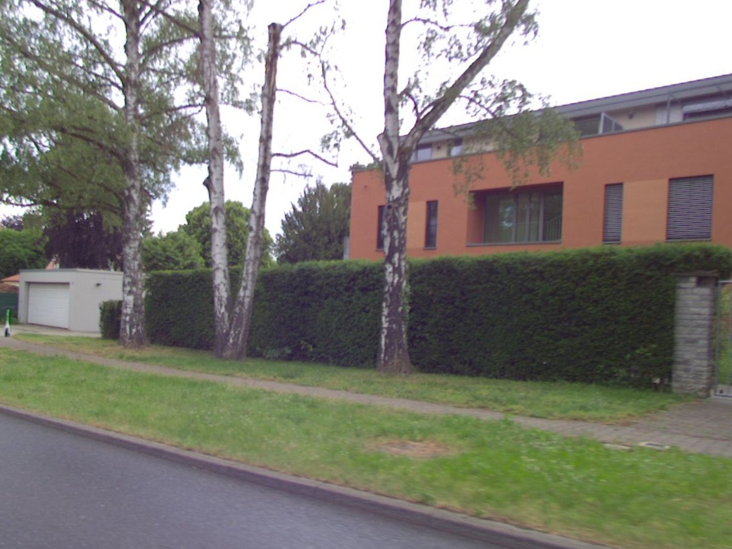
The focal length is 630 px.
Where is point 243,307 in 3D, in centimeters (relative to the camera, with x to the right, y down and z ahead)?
(-373, 95, 1887)

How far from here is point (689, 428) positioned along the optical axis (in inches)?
332

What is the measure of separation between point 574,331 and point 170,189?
45.0ft

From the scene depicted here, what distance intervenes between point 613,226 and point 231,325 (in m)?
16.1

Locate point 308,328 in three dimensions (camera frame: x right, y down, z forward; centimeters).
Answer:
(-159, 143, 1716)

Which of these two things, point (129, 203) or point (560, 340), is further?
point (129, 203)

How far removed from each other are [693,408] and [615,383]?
237 centimetres

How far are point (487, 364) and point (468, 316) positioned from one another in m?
1.10

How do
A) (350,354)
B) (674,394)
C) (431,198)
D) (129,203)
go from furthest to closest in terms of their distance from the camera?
(431,198) > (129,203) > (350,354) > (674,394)

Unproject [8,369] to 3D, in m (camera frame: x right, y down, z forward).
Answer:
(-7.24, 1.88, 11.94)

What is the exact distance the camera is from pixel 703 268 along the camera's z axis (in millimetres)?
12063

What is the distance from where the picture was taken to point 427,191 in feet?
100

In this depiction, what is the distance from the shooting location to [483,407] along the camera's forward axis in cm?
948

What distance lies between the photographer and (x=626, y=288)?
41.0 ft

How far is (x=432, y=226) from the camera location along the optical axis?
3043 centimetres

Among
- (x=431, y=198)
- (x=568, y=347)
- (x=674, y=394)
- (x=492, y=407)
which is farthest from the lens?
(x=431, y=198)

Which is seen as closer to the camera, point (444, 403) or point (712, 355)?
point (444, 403)

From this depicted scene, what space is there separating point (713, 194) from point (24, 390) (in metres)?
22.5

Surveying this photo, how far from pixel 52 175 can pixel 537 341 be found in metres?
14.0

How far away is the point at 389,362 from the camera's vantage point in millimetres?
15452

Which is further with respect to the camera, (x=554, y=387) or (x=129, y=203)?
(x=129, y=203)

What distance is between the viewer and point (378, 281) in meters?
15.7

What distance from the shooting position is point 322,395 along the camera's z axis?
1008 centimetres
